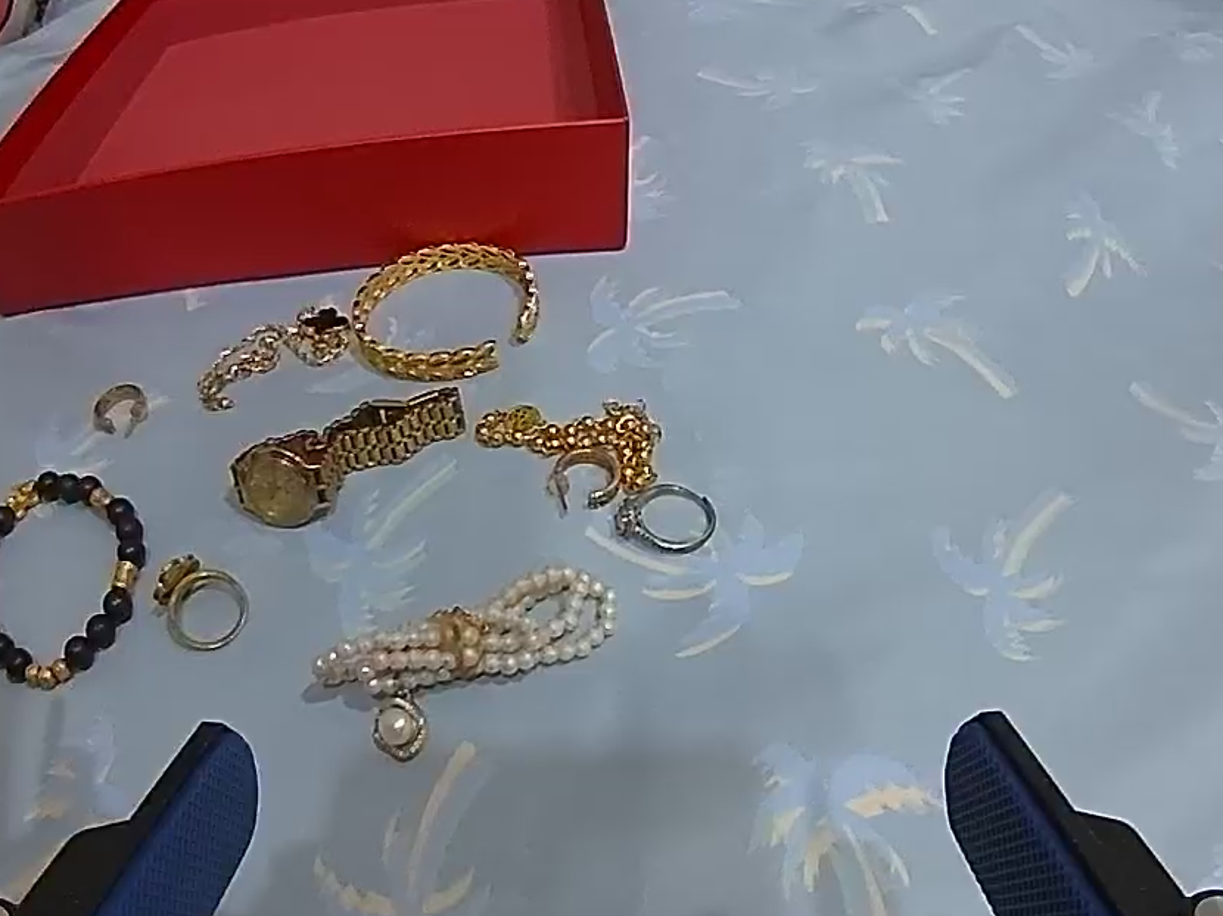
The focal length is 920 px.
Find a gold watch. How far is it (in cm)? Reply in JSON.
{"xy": [291, 476], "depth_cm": 22.1}
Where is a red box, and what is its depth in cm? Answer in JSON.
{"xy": [364, 97], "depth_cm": 37.1}
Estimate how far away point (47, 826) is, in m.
0.172
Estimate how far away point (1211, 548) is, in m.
0.218
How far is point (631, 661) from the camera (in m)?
0.203
